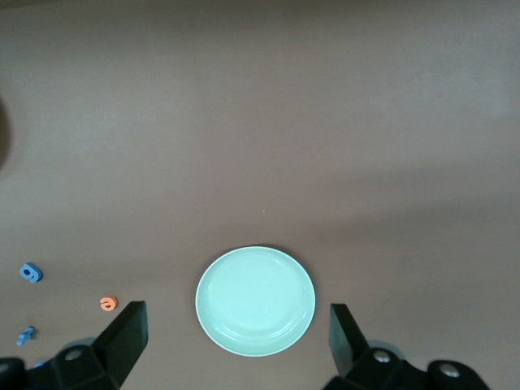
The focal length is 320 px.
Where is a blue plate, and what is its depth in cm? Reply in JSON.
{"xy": [255, 300], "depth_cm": 54.3}
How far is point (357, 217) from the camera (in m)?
0.52
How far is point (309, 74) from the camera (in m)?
0.48
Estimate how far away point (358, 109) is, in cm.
49.0
